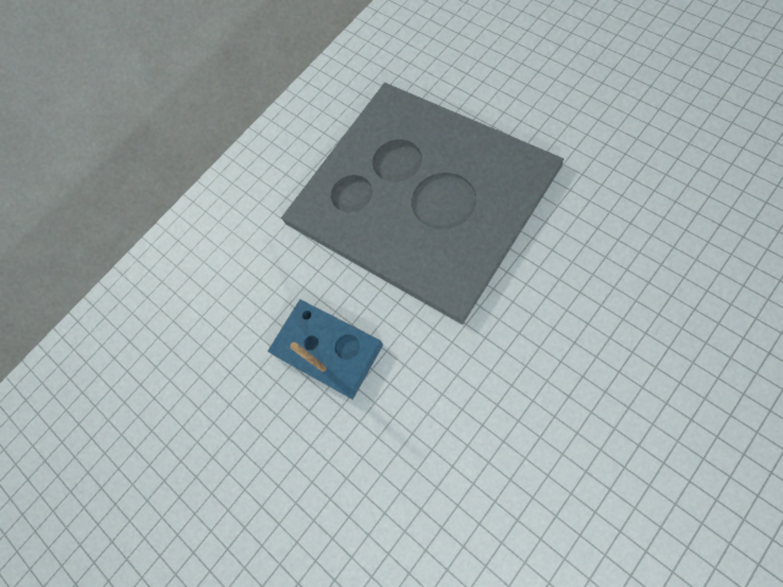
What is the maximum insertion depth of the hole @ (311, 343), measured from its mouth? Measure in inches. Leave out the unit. 0.3
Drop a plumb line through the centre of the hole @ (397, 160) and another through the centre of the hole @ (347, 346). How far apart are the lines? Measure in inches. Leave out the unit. 6.8
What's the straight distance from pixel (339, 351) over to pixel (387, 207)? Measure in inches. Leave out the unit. 5.1
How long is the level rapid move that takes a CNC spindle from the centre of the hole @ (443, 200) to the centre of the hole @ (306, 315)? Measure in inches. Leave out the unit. 5.9
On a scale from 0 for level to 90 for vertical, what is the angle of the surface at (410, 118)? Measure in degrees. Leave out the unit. 0
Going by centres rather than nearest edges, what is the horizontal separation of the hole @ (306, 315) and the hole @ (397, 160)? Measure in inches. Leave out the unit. 6.3
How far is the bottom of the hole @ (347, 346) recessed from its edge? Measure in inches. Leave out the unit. 0.2
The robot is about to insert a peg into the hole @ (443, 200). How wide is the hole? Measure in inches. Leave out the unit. 2.2
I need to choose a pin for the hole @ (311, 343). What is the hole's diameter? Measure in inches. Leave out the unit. 0.5
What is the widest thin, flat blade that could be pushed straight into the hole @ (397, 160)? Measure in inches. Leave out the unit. 1.7
